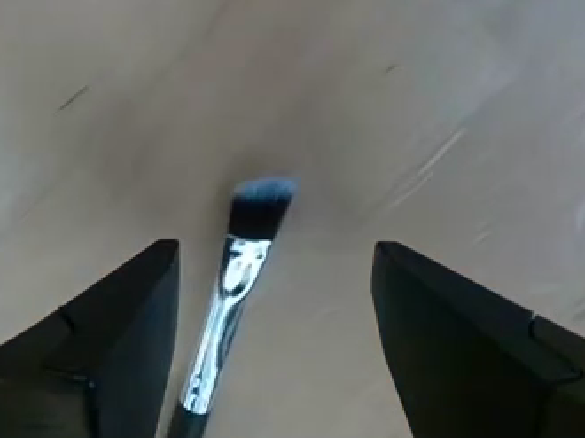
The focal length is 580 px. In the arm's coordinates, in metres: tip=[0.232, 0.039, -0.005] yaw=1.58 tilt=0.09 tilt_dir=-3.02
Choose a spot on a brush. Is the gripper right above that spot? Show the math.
Brush: at (261, 195)
Spot straight below the gripper: (273, 256)
Offset right in the image ≈ -0.002 m
Offset up in the image ≈ 0.012 m
Image right, in the arm's axes = (cos(yaw), sin(yaw)) = (cos(1.58), sin(1.58)) = (-0.009, 1.000)
Image up, in the arm's axes = (-sin(yaw), cos(yaw)) = (-1.000, -0.009)
Move = offset right × image right + offset up × image up = -0.002 × (-0.009, 1.000) + 0.012 × (-1.000, -0.009) = (-0.012, -0.002) m
New position = tip + move = (0.232, 0.039) + (-0.012, -0.002) = (0.220, 0.037) m
Distance to move = √((-0.012)² + (-0.002)²) = 0.012 m
Lined up (within 0.02 m)? 0.012 < 0.02, so yes
